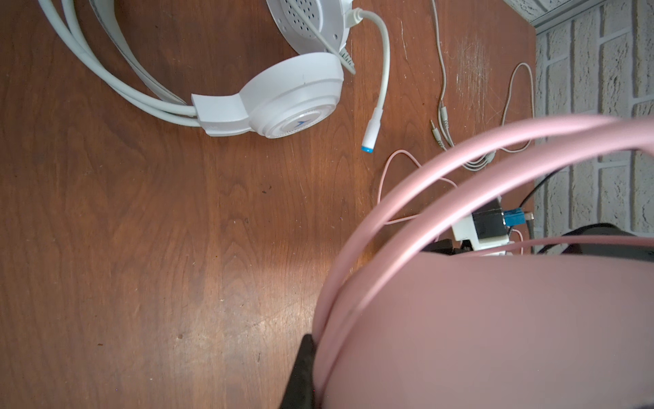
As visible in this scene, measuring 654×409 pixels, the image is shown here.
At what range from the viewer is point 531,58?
1.899 feet

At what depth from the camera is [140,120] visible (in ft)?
0.649

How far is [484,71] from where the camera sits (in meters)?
0.473

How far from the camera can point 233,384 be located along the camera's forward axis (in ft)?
0.787

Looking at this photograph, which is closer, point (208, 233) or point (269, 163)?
point (208, 233)

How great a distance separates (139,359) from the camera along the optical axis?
20.1 cm

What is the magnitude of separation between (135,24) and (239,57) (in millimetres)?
85

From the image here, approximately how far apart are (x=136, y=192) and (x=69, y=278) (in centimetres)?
7.6

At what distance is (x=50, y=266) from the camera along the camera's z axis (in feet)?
0.568

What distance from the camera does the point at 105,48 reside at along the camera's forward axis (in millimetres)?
186

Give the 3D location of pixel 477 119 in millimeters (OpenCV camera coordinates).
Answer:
(315, -174, 461)

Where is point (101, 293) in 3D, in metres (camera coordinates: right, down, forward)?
(-0.180, 0.062, 0.188)

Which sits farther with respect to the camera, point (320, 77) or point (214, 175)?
point (214, 175)

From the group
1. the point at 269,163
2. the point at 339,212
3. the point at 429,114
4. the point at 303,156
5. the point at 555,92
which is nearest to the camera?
the point at 269,163

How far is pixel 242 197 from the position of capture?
0.240 meters

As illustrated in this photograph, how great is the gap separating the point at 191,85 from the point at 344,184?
193mm

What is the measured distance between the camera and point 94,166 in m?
0.184

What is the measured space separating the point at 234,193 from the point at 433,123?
1.114 ft

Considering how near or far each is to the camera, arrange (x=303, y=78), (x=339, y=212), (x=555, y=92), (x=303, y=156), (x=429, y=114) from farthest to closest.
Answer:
1. (x=555, y=92)
2. (x=429, y=114)
3. (x=339, y=212)
4. (x=303, y=156)
5. (x=303, y=78)

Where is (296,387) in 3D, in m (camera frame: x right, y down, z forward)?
(-0.007, 0.046, 0.065)

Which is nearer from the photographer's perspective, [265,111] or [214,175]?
[265,111]

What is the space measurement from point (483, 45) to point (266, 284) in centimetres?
59.5

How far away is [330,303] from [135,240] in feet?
0.661
